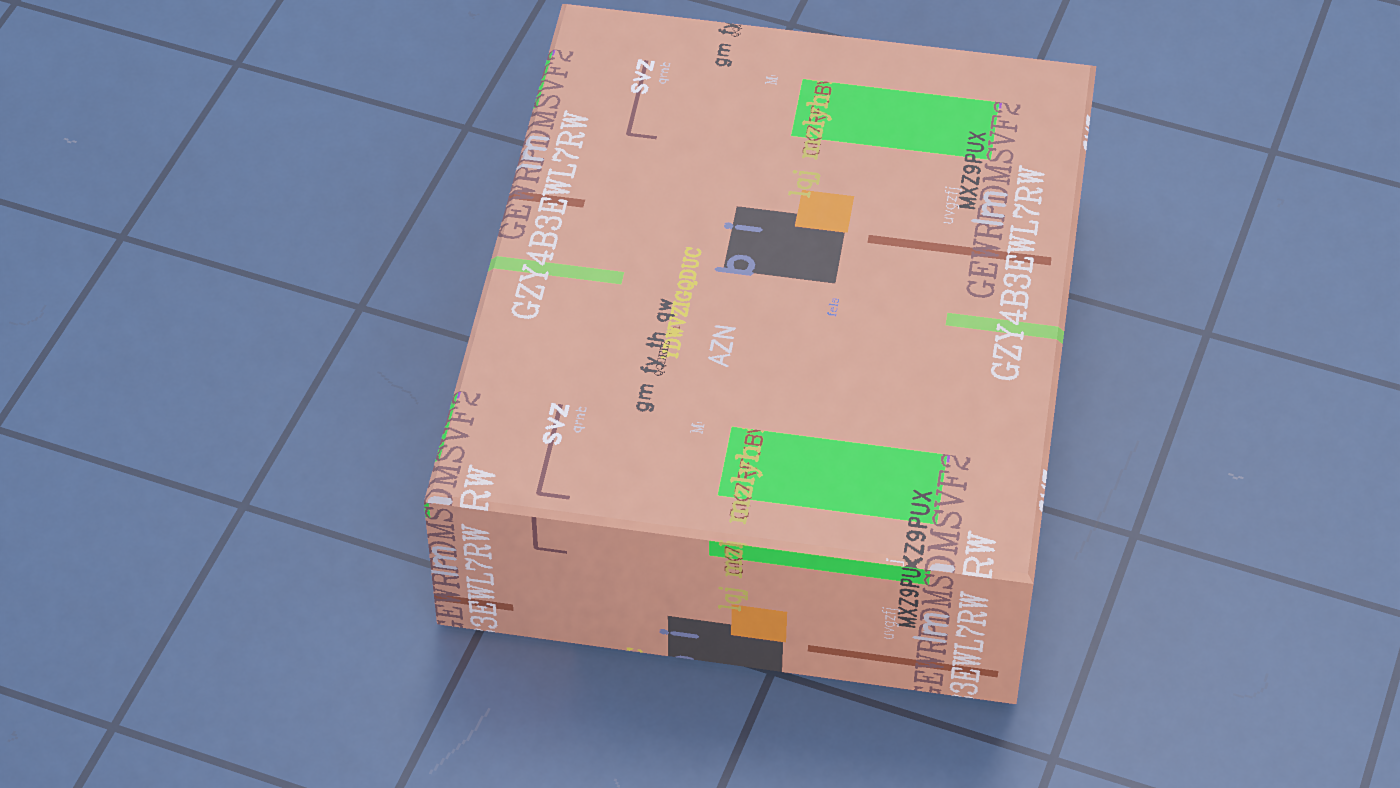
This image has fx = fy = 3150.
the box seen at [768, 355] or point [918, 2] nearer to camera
The box seen at [768, 355]

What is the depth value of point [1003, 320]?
39.7 centimeters

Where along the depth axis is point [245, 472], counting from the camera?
41.6 centimeters

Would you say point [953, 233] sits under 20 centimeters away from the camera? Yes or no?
No

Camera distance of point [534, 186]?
41.1 centimeters

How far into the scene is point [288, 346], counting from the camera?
42.9 centimeters

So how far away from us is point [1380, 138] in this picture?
45.5 centimeters

